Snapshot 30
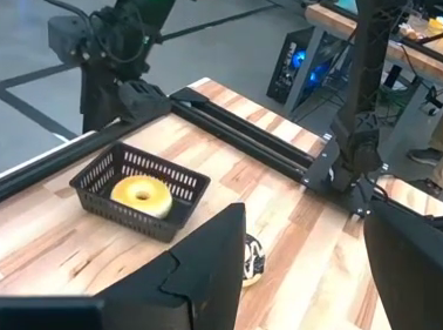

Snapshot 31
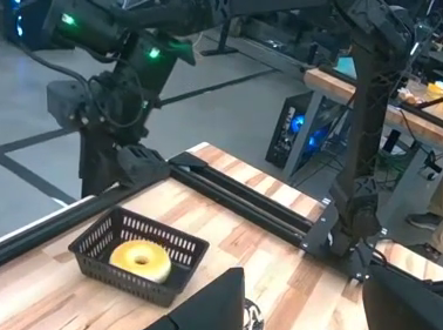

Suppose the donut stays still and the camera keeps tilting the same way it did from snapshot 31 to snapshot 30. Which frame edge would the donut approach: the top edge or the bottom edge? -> The top edge
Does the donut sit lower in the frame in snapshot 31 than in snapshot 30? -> Yes
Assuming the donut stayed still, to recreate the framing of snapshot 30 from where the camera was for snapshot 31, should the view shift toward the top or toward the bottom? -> Toward the bottom
